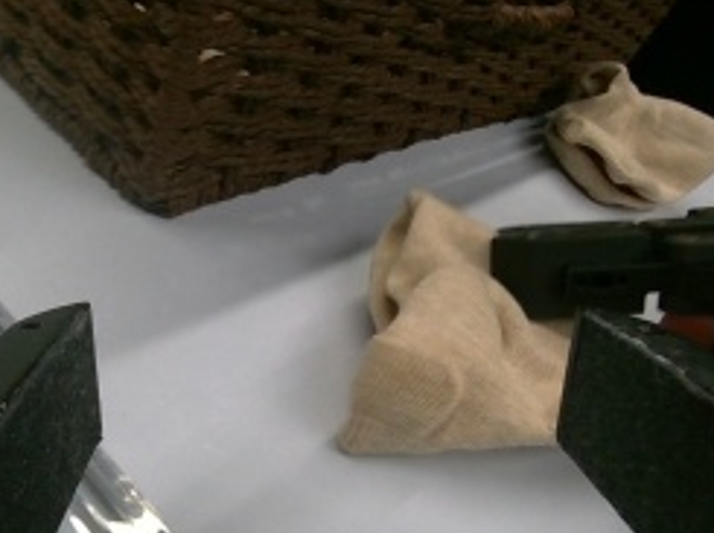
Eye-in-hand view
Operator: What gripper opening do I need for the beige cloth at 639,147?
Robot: 76 mm.
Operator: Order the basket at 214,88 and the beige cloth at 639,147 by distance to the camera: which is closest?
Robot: The basket.
